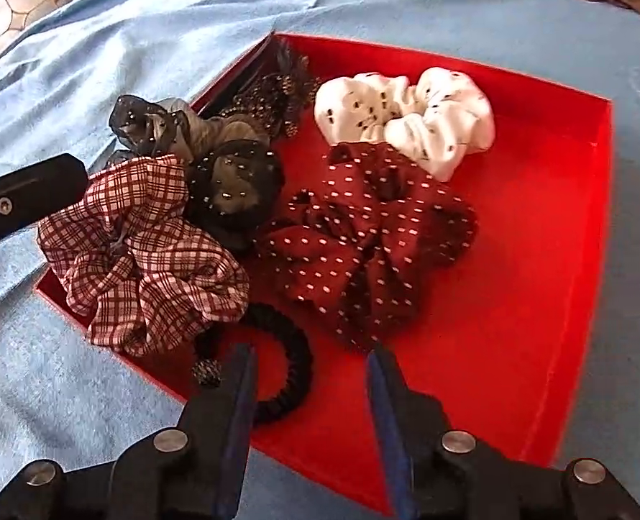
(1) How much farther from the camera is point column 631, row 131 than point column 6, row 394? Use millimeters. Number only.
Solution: 39
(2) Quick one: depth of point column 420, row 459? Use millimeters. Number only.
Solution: 76
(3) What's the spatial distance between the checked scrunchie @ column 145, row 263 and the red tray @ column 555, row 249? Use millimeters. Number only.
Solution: 189
